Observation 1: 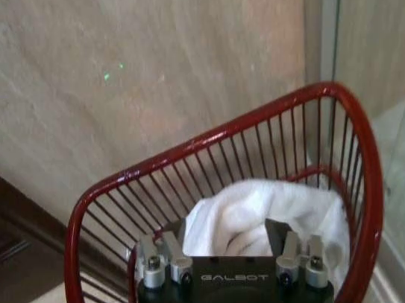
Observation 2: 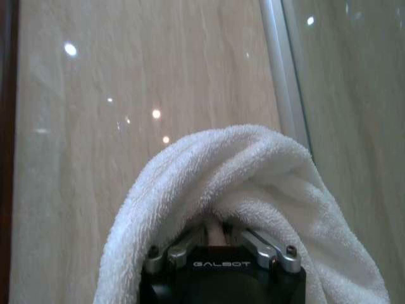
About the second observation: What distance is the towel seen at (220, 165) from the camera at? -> 14.6 cm
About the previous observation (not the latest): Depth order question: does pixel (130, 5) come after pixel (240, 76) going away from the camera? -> no
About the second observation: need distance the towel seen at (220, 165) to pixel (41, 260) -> 22.3 cm
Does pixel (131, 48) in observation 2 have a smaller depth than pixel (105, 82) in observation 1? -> yes
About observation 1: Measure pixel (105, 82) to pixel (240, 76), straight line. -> 19.8 cm
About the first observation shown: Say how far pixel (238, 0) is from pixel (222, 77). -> 8.6 cm
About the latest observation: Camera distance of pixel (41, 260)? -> 22.8 cm
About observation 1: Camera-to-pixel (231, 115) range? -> 41.2 cm
